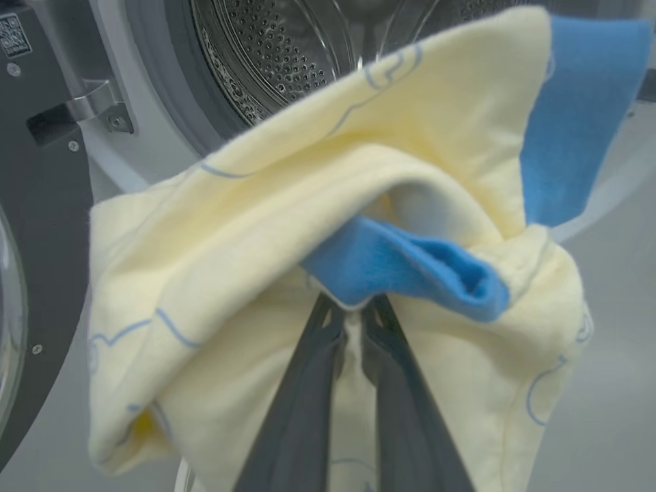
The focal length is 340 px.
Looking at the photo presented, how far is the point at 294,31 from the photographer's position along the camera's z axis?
41.9 cm

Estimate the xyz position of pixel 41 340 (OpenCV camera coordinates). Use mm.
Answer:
(-200, 66, 244)

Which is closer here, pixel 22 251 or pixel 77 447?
pixel 22 251

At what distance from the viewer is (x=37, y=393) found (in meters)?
0.256

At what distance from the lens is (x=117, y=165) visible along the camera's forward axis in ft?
0.950

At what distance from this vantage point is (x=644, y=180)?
0.763ft

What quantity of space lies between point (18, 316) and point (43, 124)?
0.123 m

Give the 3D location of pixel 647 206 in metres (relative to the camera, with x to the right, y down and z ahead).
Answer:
(0.257, -0.032, 0.248)

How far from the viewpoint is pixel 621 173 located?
0.790 feet

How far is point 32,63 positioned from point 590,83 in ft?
0.868

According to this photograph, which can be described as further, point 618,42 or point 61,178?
point 61,178

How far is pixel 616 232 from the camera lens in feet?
0.891

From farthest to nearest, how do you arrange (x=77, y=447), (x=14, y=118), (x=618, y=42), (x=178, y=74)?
(x=77, y=447) > (x=178, y=74) > (x=14, y=118) > (x=618, y=42)

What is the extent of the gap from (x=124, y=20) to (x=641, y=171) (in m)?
0.375

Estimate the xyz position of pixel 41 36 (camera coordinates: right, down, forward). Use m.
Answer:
(-0.163, -0.119, 0.190)

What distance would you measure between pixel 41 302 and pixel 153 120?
0.149 meters

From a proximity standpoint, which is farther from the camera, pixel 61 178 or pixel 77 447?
pixel 77 447

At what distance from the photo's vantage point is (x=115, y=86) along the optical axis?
0.241m

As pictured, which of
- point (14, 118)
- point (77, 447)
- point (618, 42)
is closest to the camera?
point (618, 42)

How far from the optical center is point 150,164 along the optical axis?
0.293m

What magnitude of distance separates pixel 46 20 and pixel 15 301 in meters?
0.173

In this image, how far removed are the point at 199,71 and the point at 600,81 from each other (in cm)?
26.3

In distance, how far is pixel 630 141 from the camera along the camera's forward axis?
0.227 meters
